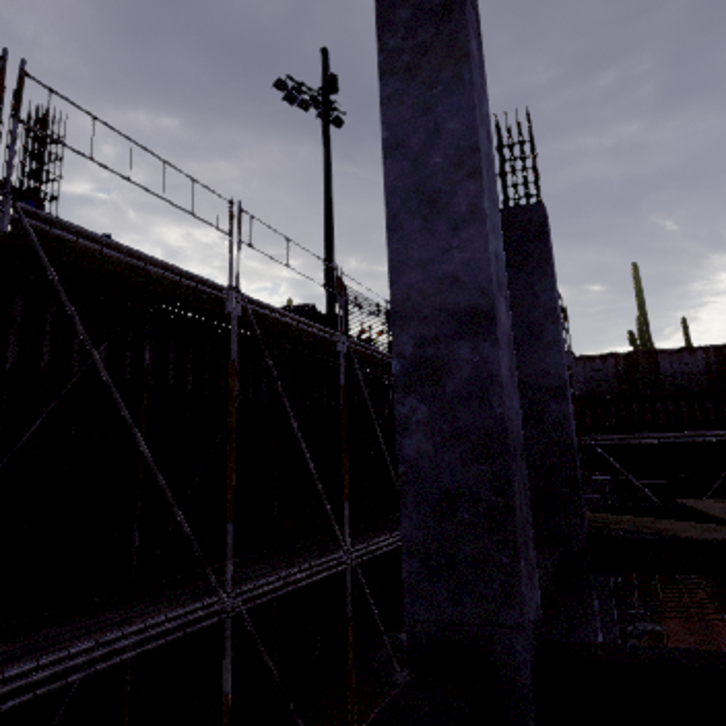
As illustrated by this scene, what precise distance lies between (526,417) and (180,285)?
16.0ft

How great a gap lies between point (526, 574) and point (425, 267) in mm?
1702

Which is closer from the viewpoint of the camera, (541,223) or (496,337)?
(496,337)

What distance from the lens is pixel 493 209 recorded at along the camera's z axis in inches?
159

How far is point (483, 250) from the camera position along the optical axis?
3.69 meters

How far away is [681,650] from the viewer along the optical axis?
3.54 metres

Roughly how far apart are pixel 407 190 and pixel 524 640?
2.44 meters

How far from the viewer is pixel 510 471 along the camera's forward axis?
139 inches

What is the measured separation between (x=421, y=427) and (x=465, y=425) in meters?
0.24

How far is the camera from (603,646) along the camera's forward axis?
3646mm

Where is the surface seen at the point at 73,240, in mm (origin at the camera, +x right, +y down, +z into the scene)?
(-2894, -1249, 6434)

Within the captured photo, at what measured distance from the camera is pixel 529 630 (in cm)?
350

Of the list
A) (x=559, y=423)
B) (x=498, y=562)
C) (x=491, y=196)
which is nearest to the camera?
(x=498, y=562)

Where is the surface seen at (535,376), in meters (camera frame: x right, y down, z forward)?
(2.16, 0.11, 8.42)

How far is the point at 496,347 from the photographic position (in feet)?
11.8

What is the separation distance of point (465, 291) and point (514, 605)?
1.59 m

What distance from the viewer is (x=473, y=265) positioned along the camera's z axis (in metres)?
3.70

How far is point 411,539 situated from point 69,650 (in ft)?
13.8

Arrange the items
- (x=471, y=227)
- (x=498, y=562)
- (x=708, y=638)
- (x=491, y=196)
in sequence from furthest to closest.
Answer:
(x=708, y=638) → (x=491, y=196) → (x=471, y=227) → (x=498, y=562)

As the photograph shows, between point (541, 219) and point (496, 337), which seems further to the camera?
point (541, 219)

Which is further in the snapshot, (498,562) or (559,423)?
(559,423)

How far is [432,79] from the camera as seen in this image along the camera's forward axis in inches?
154

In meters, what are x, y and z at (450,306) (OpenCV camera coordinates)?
(0.50, -0.34, 3.72)
